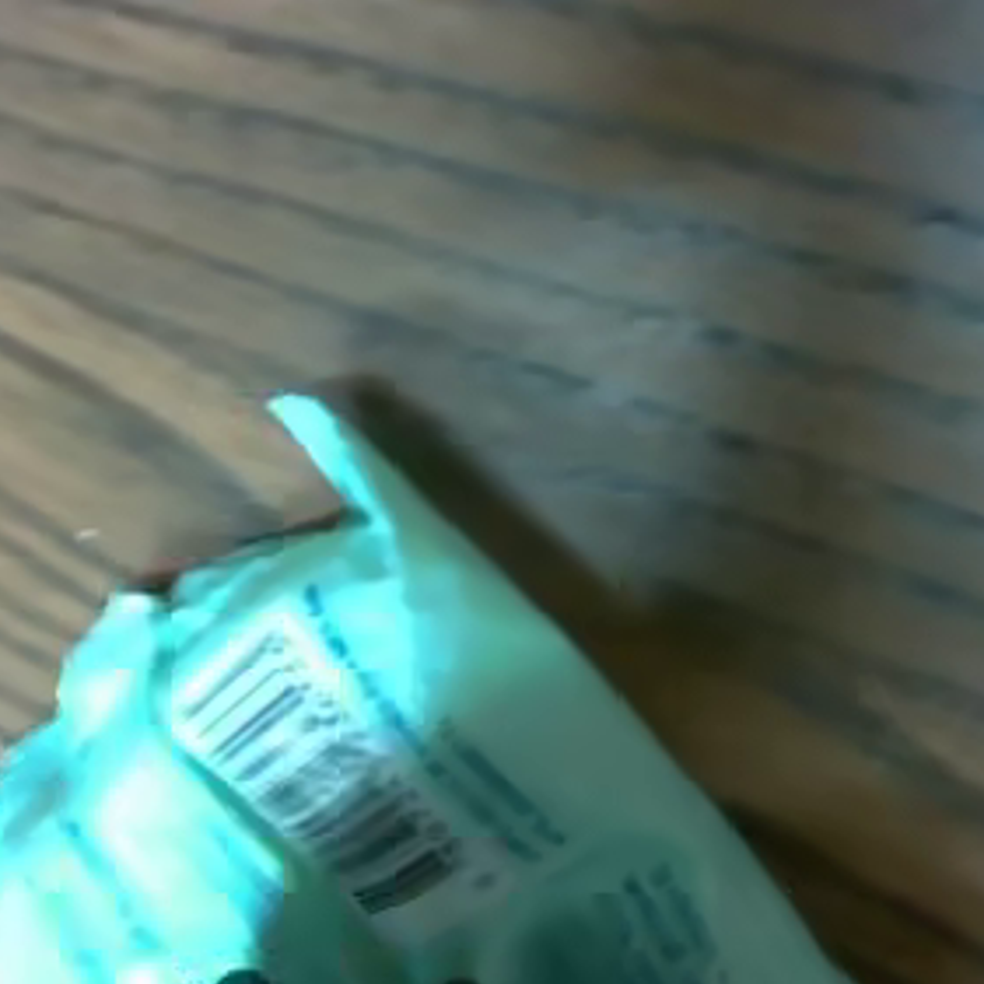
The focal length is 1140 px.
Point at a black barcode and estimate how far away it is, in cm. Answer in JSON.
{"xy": [274, 733], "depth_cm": 9.3}
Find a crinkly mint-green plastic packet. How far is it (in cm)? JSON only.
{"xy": [344, 796], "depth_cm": 9.2}
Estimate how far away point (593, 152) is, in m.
0.09
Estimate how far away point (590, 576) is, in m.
0.10
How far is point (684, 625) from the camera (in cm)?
9.7
